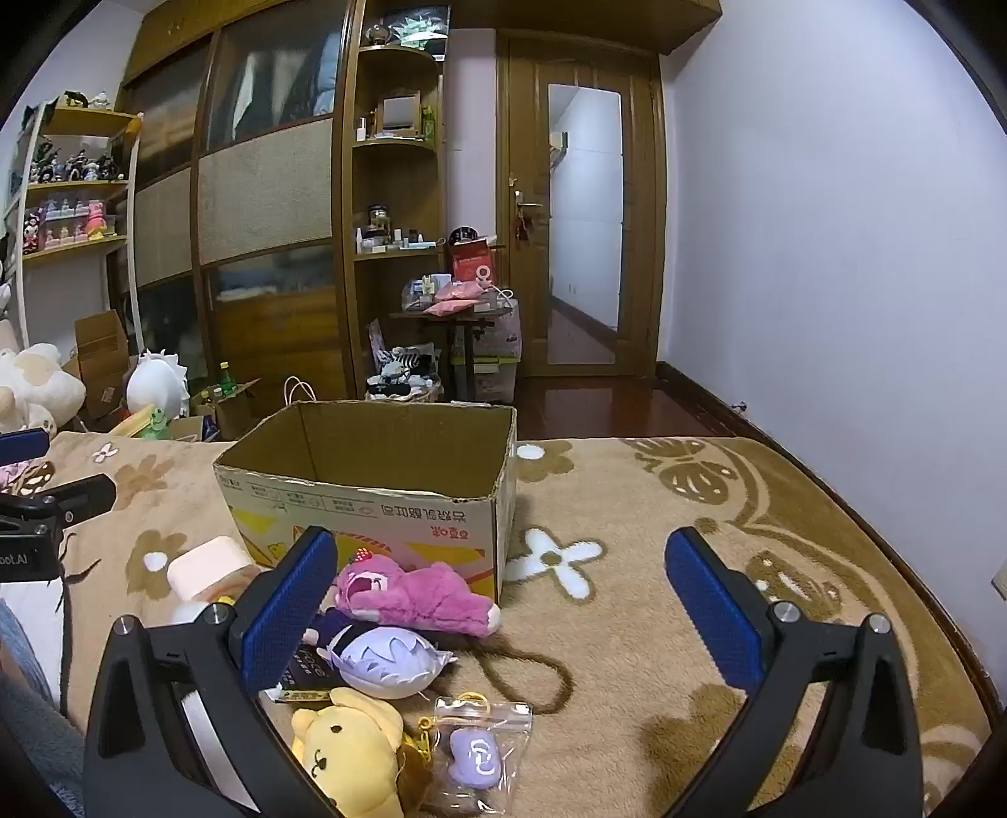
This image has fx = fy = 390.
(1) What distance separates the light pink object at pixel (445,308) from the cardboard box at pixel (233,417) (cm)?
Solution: ~80.6 cm
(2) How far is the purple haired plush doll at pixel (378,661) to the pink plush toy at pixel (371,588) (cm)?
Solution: ~5.4 cm
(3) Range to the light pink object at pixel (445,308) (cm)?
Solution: ~116.5 cm
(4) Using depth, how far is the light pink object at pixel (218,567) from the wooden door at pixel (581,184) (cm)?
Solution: ~209.4 cm
